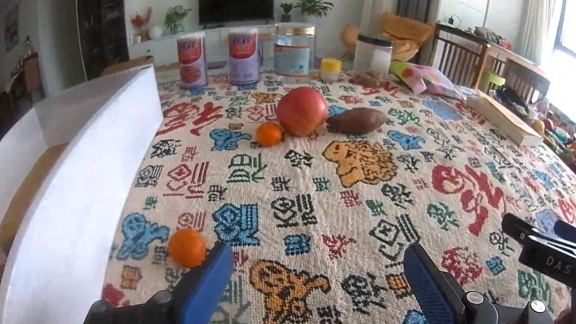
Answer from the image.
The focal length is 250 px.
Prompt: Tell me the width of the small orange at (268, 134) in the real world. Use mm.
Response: 37

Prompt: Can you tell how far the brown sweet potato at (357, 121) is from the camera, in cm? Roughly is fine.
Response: 34

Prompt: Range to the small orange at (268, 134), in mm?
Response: 302

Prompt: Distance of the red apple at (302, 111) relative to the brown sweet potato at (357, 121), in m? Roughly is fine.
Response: 0.08

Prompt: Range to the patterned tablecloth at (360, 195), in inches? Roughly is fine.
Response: 10

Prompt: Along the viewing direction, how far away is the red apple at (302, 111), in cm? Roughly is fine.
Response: 30

